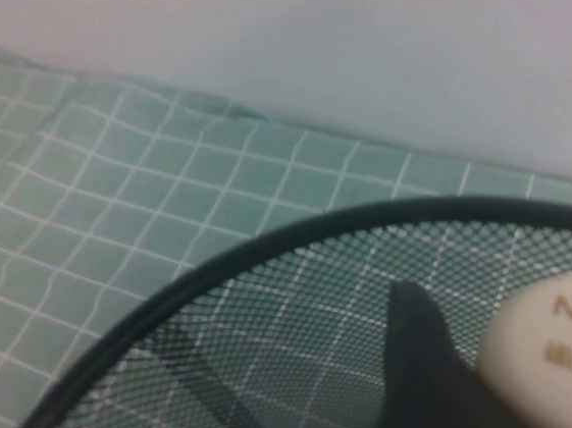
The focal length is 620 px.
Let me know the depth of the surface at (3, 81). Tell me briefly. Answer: Depth: 75.3 centimeters.
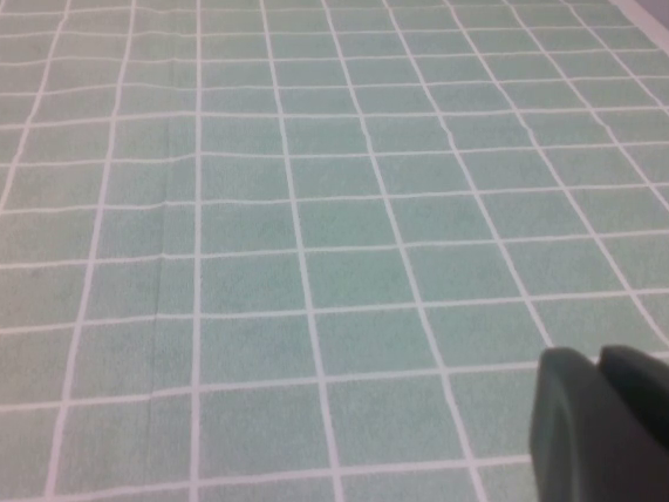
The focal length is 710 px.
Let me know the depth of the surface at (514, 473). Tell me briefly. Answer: Depth: 25.5 centimeters.
